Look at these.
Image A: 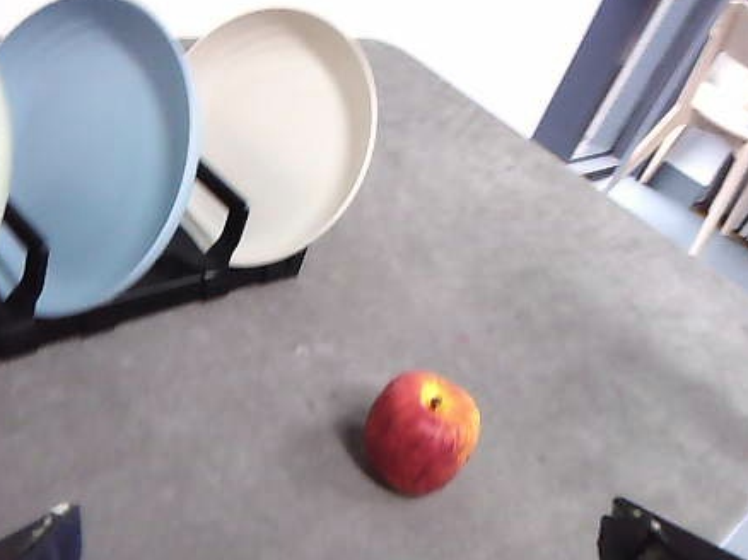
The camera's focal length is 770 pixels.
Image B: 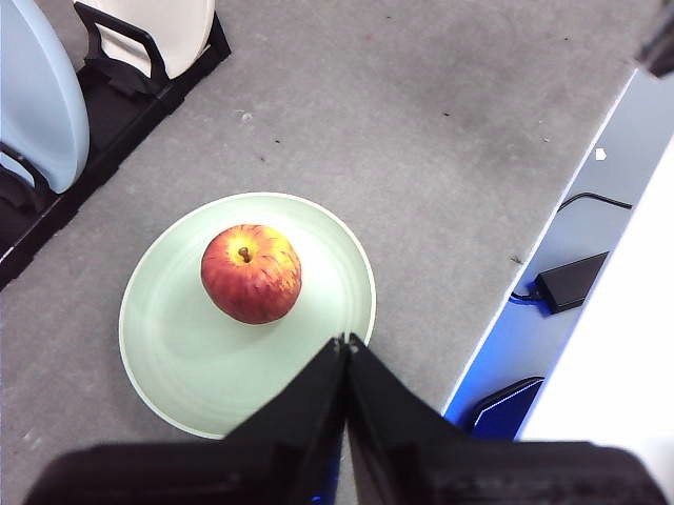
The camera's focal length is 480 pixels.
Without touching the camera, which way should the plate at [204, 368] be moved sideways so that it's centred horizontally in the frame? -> right
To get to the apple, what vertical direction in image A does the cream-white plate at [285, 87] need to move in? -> down
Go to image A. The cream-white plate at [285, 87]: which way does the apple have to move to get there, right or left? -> left
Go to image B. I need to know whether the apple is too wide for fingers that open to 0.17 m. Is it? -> no
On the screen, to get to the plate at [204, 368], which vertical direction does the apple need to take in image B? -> down
